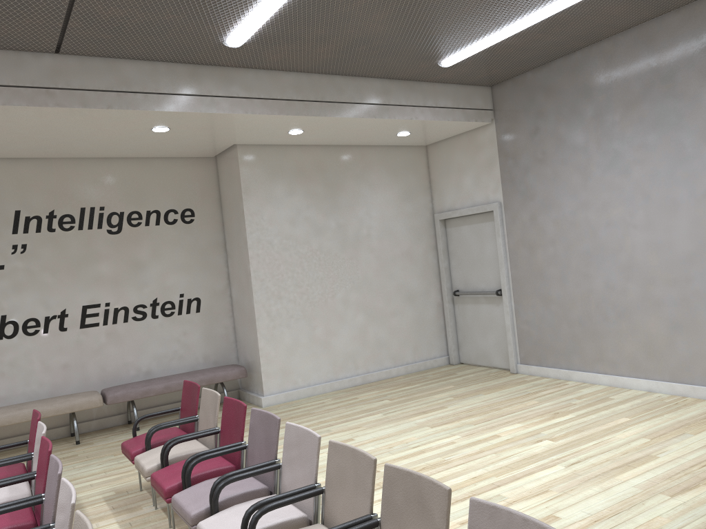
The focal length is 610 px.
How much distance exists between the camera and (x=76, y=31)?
5.19 metres

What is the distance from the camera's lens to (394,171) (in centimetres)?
943

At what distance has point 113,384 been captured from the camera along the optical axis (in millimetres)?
7994

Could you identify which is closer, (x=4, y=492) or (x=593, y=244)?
(x=4, y=492)

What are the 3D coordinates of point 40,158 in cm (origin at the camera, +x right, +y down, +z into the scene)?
(-393, -134, 768)

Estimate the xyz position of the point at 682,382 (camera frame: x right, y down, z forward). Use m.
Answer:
(3.52, 1.25, 6.51)

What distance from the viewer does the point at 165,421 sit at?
791cm

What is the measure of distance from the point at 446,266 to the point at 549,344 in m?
2.20

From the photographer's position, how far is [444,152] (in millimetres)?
9427

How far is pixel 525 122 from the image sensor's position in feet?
26.3

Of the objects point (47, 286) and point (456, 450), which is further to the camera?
point (47, 286)

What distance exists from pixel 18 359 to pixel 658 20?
8.21m

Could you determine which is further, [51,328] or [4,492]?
[51,328]

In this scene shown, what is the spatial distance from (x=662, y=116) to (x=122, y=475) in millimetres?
6549

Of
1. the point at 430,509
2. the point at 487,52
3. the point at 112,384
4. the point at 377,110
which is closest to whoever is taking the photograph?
the point at 430,509

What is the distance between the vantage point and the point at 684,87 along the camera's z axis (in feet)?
20.3

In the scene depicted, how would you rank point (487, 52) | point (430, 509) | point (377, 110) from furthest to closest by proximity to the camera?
1. point (377, 110)
2. point (487, 52)
3. point (430, 509)

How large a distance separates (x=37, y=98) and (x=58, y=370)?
3.64m

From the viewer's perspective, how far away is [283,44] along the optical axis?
6.01m

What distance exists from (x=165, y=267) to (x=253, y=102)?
294 cm

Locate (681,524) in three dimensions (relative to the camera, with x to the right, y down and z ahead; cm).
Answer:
(200, 158, 373)

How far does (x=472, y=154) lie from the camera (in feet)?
29.2

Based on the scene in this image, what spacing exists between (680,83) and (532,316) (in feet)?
11.0
